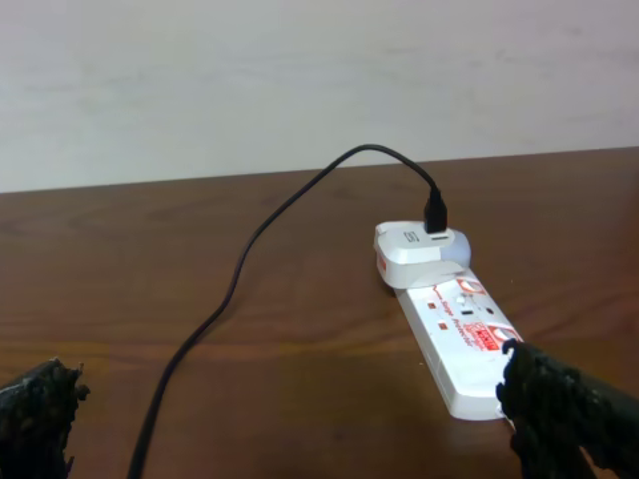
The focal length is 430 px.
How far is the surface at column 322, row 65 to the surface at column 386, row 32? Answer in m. 0.087 metres
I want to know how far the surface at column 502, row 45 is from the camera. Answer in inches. 22.5 inches
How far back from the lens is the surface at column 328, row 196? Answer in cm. 54.1 centimetres
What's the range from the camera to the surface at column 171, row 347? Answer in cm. 32.6 centimetres
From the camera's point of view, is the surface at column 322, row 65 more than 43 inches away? no
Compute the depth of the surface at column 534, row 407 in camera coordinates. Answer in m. 0.088 metres
